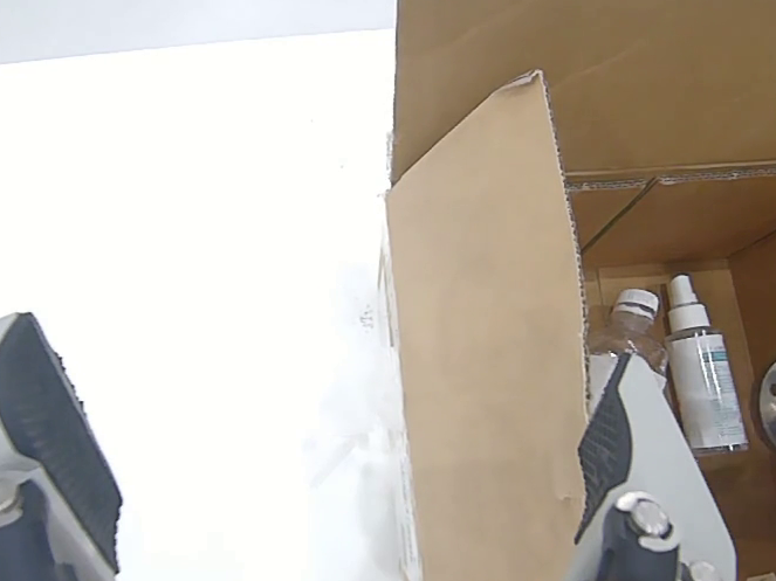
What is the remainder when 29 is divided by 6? Five.
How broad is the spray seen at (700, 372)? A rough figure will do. 4 cm
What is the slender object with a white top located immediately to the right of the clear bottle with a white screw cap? It is a spray bottle with a white label.
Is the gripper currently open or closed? It is open.
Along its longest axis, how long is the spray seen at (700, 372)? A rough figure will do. 13 cm
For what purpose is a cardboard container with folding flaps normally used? It is normally used for storing or transporting items.
